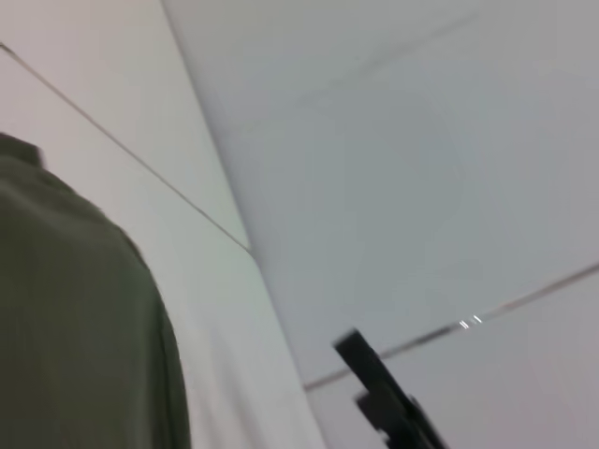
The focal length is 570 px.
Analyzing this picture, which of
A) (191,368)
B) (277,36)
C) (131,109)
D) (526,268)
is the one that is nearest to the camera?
(191,368)

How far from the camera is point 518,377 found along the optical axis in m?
0.589

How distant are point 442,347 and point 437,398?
2.08 inches

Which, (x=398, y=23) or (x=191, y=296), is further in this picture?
(x=398, y=23)

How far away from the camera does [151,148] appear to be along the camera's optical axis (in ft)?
1.620

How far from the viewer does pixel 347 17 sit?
0.751 m

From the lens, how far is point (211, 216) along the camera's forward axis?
587mm

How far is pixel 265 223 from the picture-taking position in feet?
2.386

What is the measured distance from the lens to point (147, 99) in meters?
0.549

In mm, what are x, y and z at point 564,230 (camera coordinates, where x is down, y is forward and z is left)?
(3, 606, -286)

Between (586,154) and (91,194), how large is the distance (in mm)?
515

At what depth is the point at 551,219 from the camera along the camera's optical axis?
61.2 centimetres

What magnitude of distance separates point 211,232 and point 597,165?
1.353ft

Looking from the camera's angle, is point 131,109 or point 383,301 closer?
point 131,109

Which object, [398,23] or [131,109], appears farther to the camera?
[398,23]

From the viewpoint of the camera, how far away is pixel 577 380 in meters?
0.572

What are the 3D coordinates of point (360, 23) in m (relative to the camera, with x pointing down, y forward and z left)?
(-0.264, 0.742, -0.088)

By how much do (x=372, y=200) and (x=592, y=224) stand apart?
23.4cm

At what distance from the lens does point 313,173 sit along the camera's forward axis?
0.722 meters

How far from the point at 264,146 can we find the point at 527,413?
44.0 cm

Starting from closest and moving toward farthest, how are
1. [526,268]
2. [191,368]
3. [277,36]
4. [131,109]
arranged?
[191,368] < [131,109] < [526,268] < [277,36]

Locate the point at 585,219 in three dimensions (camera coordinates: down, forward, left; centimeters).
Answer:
(-0.8, 60.1, -30.5)

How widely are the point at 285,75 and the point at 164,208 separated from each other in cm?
37.5
